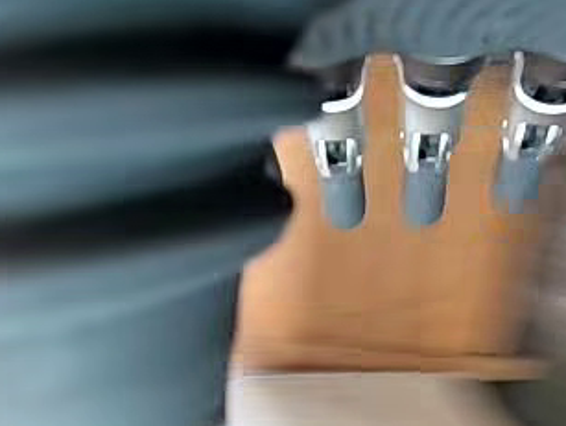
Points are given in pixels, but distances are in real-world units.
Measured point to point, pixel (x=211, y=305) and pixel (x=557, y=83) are 82 mm apart.
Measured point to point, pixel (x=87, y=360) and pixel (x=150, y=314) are 9 mm apart.
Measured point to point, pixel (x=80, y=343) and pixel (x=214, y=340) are 17 mm apart.
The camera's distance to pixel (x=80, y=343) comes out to 65 mm.
